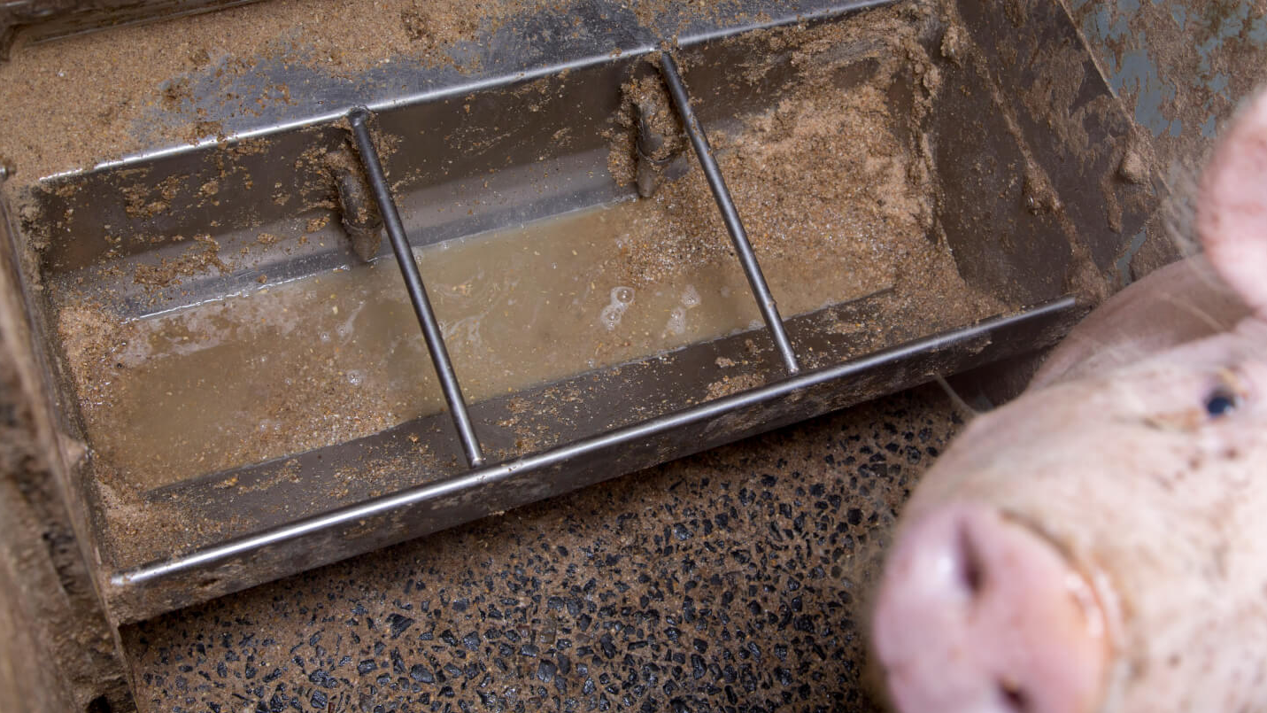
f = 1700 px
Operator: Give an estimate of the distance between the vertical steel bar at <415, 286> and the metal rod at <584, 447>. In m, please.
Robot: About 0.16 m.
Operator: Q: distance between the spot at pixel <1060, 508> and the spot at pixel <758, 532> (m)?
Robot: About 0.56 m.
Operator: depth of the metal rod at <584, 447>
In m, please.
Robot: About 1.15 m.
